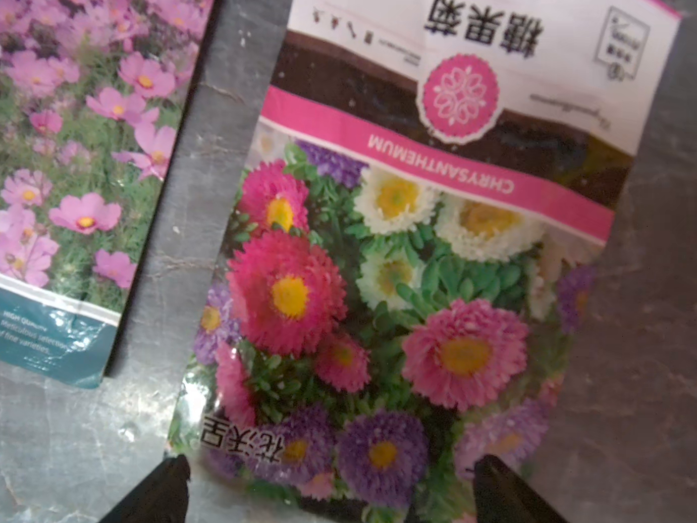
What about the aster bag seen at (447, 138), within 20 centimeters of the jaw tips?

yes

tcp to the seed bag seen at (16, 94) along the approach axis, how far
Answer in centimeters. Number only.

4.9

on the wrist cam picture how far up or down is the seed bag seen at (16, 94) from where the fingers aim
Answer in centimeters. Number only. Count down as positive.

-9.0

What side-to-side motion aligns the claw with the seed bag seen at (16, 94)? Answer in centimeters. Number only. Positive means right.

-9.2

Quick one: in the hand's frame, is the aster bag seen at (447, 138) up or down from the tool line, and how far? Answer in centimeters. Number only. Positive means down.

-7.9

